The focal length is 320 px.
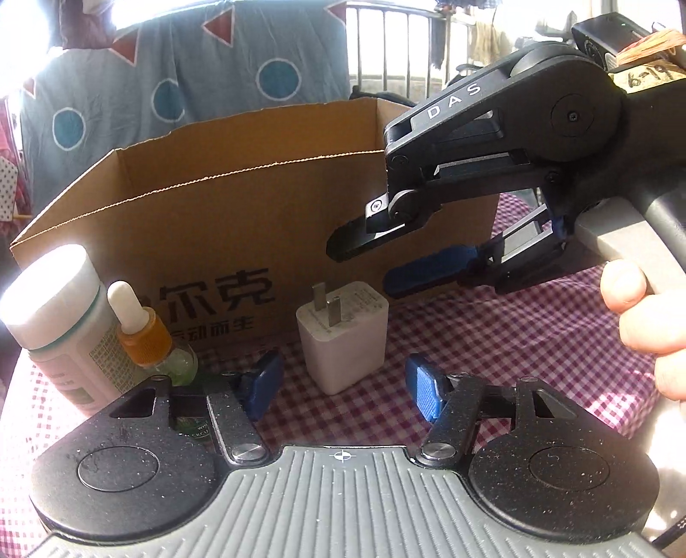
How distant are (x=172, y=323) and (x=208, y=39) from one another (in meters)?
1.454

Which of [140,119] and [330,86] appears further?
[330,86]

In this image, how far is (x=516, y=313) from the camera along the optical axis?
0.672 ft

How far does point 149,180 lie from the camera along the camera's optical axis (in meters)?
0.291

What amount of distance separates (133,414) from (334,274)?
132 millimetres

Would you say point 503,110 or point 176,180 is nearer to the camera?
point 503,110

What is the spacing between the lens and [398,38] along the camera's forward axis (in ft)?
4.318

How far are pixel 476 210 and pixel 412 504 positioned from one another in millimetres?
180

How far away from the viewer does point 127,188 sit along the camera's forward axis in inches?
10.92

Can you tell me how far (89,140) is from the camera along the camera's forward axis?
1018 millimetres

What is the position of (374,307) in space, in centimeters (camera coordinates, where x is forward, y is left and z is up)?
(15.6, -1.5, -1.1)

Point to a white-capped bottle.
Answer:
[61,326]

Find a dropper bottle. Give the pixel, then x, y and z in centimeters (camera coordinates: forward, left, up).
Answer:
(150, 344), at (10.4, 7.2, -2.2)

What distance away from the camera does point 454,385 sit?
0.095 metres

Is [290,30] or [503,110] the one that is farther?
[290,30]

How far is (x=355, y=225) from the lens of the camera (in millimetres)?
147

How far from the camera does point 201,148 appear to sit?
0.294 meters

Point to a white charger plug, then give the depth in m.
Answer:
(343, 339), 0.147 m

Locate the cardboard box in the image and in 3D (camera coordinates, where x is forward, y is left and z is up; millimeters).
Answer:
(240, 223), at (148, 50, 29)

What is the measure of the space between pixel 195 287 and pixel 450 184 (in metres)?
0.136

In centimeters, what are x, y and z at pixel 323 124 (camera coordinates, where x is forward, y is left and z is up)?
(31.9, 2.2, 17.2)
